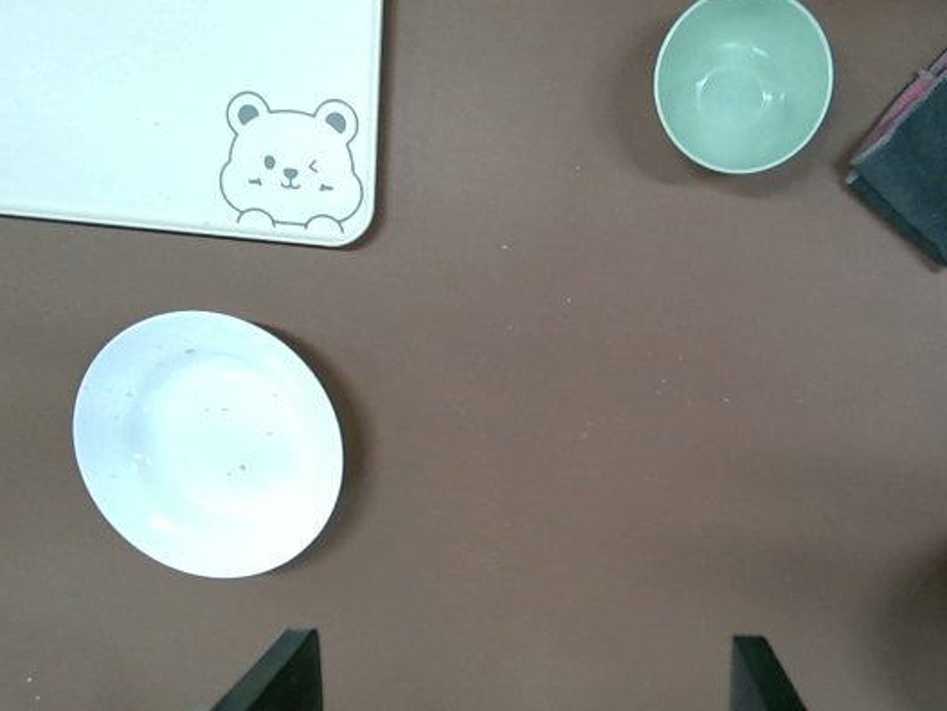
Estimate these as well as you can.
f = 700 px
Is the white plate located at (206,434) over 100 millimetres across?
yes

To get to the white plate located at (206,434), does the cutting board located at (202,96) need to travel up or down in the frame?
down

To sit in the horizontal centre of the image, should the cutting board located at (202,96) move right or left?
right

